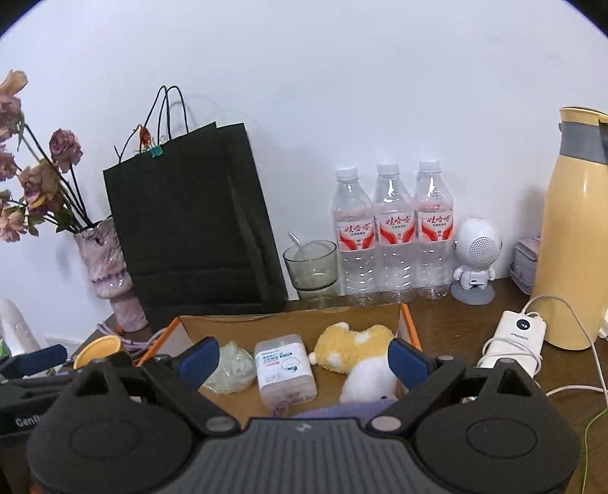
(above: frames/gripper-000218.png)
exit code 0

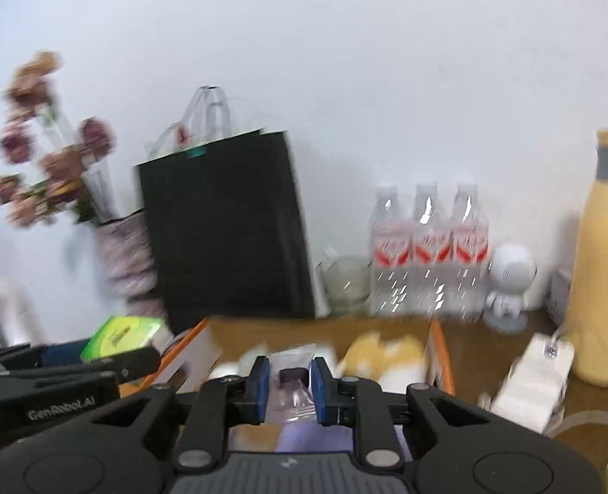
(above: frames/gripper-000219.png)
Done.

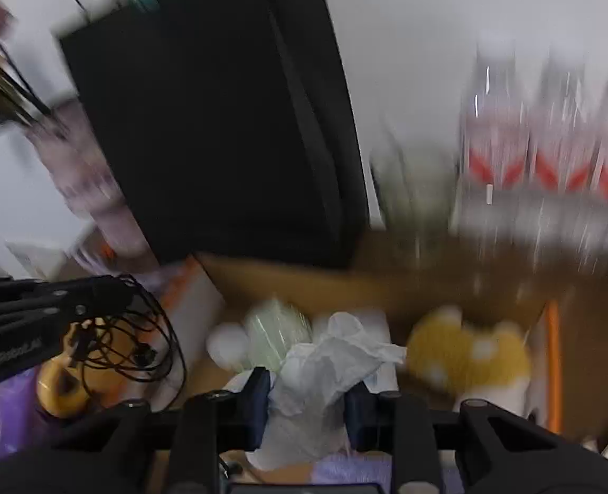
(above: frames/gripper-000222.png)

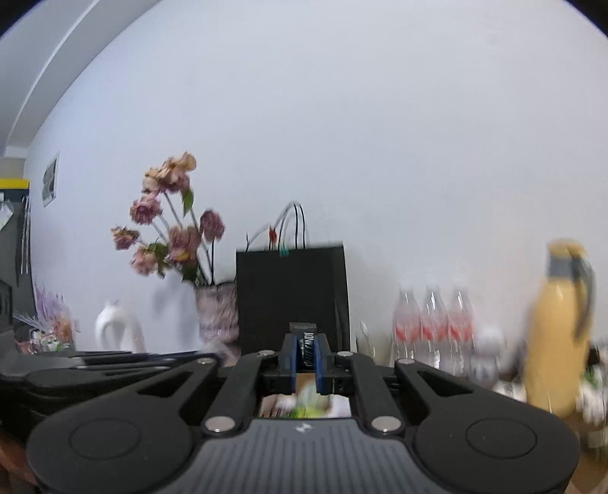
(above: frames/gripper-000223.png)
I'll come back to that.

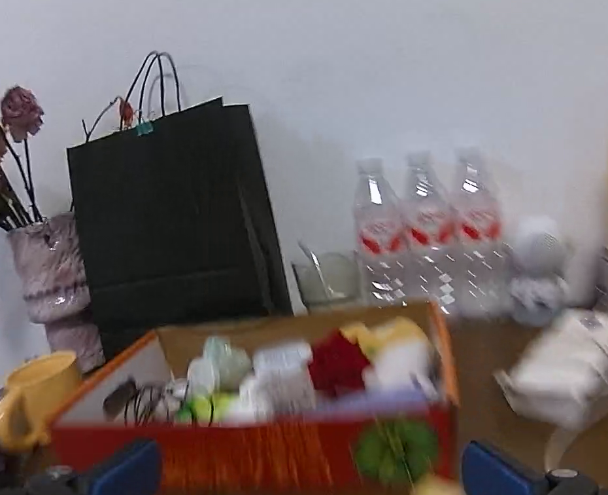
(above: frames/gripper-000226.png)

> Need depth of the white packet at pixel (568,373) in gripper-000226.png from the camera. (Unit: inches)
roughly 13.8 inches
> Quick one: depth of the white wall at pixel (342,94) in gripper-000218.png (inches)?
roughly 14.4 inches
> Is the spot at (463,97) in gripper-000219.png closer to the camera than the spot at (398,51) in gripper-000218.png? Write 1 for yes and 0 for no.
0
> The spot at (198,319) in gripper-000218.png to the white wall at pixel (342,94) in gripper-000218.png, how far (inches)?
roughly 15.9 inches
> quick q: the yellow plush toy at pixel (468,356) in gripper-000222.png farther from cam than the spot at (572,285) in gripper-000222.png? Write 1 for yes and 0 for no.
0
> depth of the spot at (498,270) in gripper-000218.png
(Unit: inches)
roughly 17.6 inches
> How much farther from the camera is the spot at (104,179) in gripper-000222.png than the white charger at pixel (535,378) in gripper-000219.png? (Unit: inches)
6.9 inches
